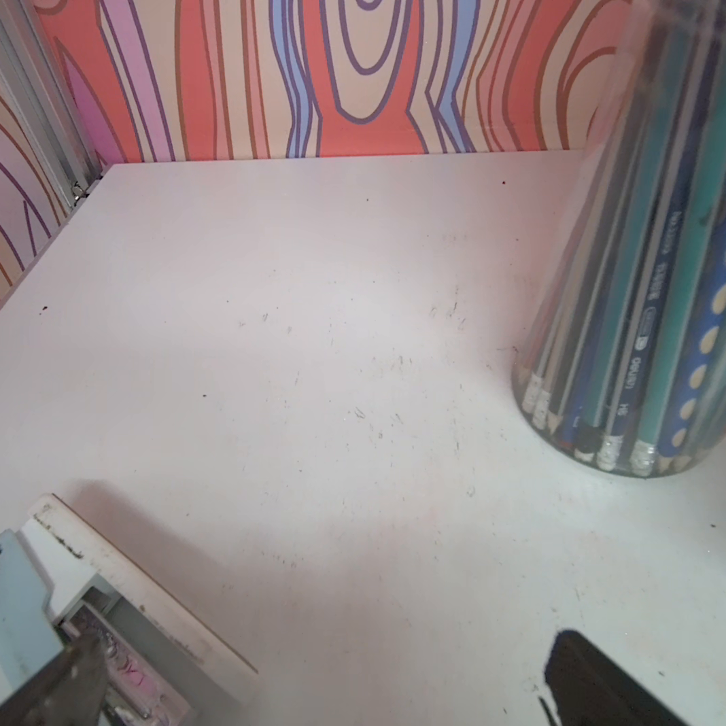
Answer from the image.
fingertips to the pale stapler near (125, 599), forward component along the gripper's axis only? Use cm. 4.2
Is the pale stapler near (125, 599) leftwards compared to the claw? Yes
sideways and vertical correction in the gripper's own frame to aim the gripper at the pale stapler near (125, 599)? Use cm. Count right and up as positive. -6.4, -3.2
